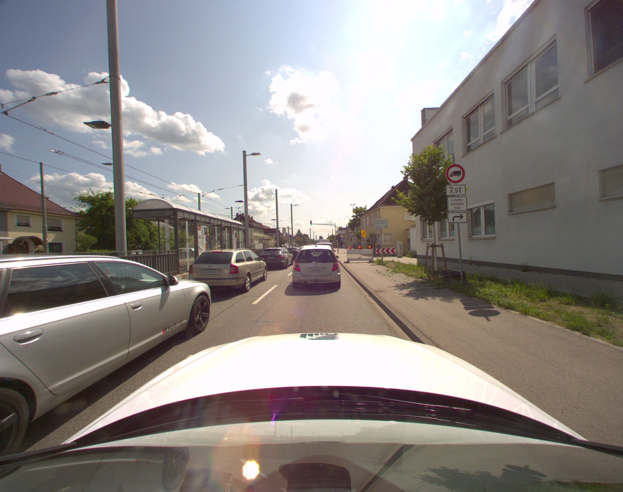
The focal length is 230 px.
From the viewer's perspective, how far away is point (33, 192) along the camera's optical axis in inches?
1114

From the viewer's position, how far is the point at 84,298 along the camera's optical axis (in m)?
2.52

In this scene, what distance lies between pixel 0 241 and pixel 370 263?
118 feet

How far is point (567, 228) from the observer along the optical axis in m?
7.86

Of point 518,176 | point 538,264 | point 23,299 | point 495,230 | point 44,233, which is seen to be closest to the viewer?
point 23,299

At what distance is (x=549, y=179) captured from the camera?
841 cm

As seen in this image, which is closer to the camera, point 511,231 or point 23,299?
point 23,299

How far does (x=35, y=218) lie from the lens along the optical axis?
26179 millimetres

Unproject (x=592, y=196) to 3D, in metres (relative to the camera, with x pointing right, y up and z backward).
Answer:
(8.41, 1.44, -7.08)

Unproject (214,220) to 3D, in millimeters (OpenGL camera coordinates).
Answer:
(-5448, 1298, -12534)

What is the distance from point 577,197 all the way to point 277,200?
27.1m

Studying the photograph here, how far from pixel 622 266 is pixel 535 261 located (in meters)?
2.58

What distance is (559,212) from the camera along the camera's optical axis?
26.5ft

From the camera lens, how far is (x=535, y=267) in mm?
9061

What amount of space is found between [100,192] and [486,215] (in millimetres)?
43298

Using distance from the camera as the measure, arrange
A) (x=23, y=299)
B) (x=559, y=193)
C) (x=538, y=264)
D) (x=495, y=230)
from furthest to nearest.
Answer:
(x=495, y=230), (x=538, y=264), (x=559, y=193), (x=23, y=299)

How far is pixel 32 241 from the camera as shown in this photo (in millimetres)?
25772

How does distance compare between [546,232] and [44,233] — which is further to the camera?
[44,233]

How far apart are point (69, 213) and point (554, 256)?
45408 millimetres

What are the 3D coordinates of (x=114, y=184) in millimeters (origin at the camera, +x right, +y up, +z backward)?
(-5935, 1750, -6872)

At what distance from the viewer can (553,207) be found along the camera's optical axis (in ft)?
27.2

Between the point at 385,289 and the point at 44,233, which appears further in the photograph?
the point at 44,233

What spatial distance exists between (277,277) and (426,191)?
7.73 m
